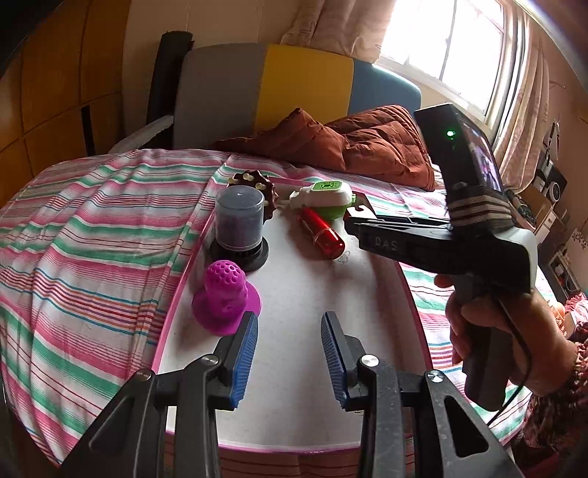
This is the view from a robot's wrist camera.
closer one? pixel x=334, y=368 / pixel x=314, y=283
Pixel x=334, y=368
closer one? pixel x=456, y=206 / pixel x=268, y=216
Pixel x=456, y=206
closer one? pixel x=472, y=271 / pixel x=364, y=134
Pixel x=472, y=271
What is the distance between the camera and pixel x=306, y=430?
About 11.8 cm
